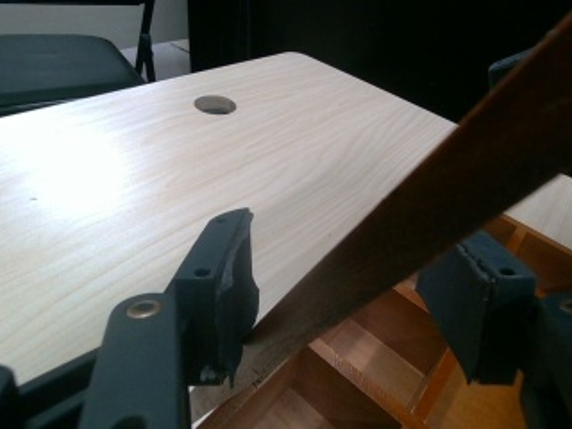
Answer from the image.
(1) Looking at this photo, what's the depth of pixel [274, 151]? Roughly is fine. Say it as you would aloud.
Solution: forty-one centimetres
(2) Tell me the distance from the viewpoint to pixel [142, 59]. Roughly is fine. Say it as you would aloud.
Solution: one hundred four centimetres
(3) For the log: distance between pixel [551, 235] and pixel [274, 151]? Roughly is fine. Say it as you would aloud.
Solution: twenty-nine centimetres
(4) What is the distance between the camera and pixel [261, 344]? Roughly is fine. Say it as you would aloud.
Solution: nine centimetres
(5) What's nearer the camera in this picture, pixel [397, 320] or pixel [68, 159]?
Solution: pixel [397, 320]
